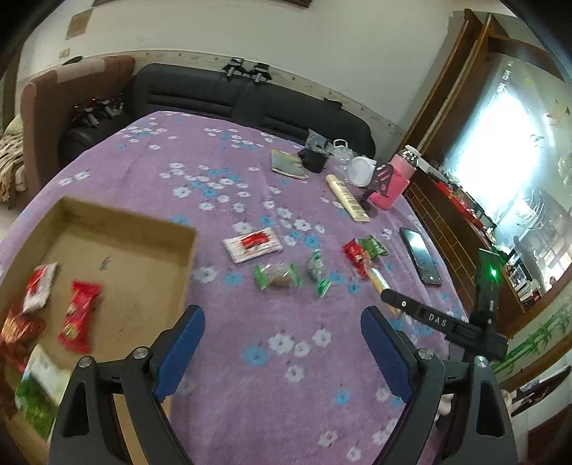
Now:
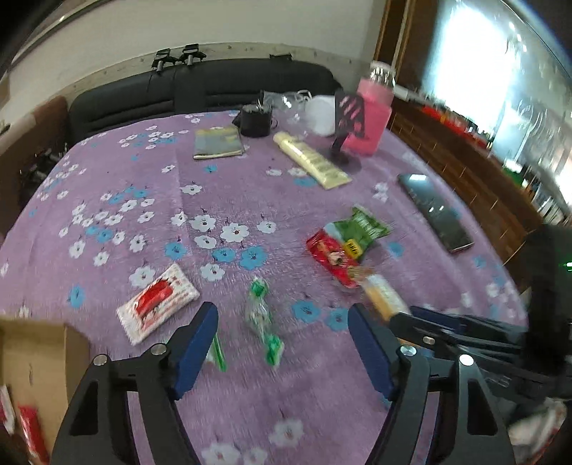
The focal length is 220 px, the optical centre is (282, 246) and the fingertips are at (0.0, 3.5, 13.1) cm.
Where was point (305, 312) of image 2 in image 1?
[336, 278]
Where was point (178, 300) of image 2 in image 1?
[272, 246]
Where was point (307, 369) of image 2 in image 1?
[336, 306]
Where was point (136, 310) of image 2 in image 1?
[242, 243]
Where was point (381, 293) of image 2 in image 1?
[380, 279]
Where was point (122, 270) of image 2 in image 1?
[226, 218]
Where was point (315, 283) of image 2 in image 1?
[343, 266]
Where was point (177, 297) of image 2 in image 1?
[271, 245]
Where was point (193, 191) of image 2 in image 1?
[275, 192]
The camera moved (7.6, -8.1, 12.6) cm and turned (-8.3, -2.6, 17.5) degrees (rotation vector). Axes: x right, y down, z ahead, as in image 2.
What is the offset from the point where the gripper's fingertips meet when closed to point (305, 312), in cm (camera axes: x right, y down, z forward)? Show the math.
Match in image 1: (336, 278)
Lens distortion: small
Corrected for the turn = (336, 278) rotated by (8.3, 2.6, -17.5) degrees = (349, 227)
Parallax in y = 227 - 312 = -85 px
Pixels from centre = 227 - 246 = -19 px
Depth = (focal length · move down - pixels from centre · move ahead) / parallax = (220 · (-8.1) - (-19) · 12.6) / (-85) = (-1782 - (-239.4)) / (-85) = -1542.6 / (-85) = 18.1 cm
Right of the camera ≈ 1.9 cm
Down from the camera ≈ 5.6 cm
Offset = (right, down, depth) - fingertips = (1.9, 5.6, 18.1) - (0.0, 3.5, 13.1) = (1.9, 2.1, 5.0) cm
If I closed now, would that point be between the fingertips? no
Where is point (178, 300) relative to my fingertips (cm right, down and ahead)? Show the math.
Match in image 1: (272, 246)
Lens distortion: too large to triangulate
Estimated depth ≈ 15.7 cm
Right of the camera ≈ -8.2 cm
Down from the camera ≈ 4.2 cm
Offset = (right, down, depth) - fingertips = (-8.2, 4.2, 15.7) - (0.0, 3.5, 13.1) = (-8.2, 0.7, 2.6) cm
If I closed now, would that point be between the fingertips? no
